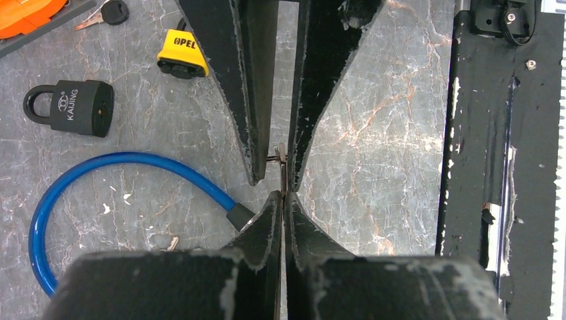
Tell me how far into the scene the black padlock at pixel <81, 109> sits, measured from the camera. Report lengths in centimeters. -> 28.3 cm
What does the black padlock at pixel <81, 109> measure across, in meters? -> 0.052 m
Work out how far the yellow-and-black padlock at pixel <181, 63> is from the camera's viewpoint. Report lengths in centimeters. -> 28.5 cm
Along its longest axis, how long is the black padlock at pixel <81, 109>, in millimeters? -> 90 mm
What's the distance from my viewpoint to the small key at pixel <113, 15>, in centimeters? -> 31.4 cm
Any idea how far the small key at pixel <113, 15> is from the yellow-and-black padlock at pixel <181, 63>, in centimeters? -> 11.1 cm
